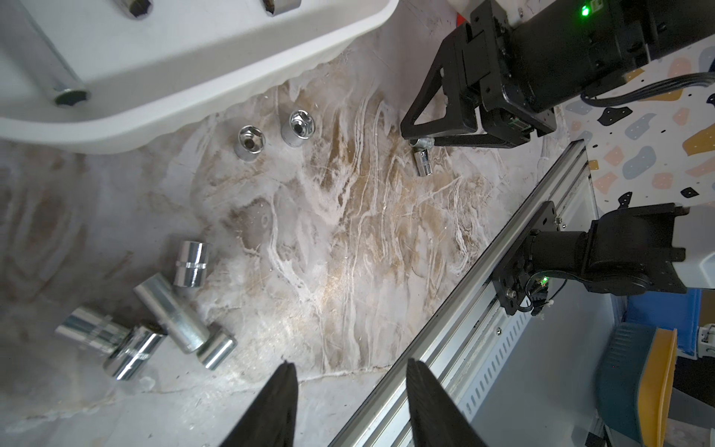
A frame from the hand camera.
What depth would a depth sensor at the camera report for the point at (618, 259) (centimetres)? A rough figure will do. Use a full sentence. The picture puts the point at (618, 259) at a depth of 27 centimetres.
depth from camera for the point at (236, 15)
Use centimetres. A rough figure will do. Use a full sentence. The point at (236, 15) sits 17 centimetres from the camera.
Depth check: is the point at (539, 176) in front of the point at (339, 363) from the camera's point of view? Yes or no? no
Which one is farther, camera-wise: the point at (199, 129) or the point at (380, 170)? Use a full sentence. Of the two, the point at (199, 129) and the point at (380, 170), the farther is the point at (380, 170).
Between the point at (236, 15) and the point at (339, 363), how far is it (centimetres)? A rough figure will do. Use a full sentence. The vector from the point at (339, 363) to the point at (236, 15) has a length of 26 centimetres.
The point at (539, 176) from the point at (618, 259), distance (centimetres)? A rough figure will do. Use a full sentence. A straight line from the point at (539, 176) to the point at (618, 259) would be 18 centimetres long.
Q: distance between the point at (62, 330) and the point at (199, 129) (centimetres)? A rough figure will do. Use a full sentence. Between the point at (62, 330) and the point at (199, 129), the distance is 12 centimetres.
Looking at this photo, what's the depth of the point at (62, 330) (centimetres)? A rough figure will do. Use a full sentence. Along the camera's viewing axis, the point at (62, 330) is 12 centimetres out.
